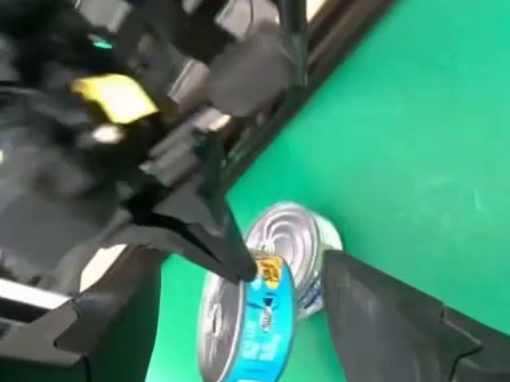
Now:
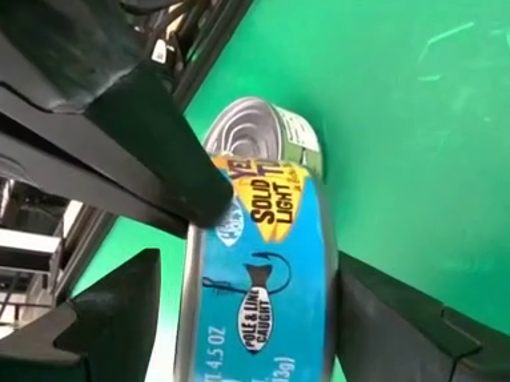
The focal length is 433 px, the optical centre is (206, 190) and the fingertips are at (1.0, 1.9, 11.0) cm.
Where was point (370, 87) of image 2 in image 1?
[382, 206]
